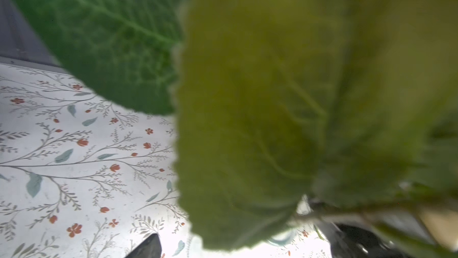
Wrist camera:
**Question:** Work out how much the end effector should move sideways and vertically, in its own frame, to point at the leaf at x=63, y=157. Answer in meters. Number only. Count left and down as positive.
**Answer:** +0.310, +0.064

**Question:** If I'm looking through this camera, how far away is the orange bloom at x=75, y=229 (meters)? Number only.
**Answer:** 0.252

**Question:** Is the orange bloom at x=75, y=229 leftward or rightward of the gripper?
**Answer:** left

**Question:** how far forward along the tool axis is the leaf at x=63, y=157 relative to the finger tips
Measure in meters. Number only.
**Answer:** 0.197

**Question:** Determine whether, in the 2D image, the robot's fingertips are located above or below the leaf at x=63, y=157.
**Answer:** below

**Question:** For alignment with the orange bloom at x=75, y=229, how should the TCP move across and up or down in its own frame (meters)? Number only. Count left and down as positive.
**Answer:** +0.247, +0.130

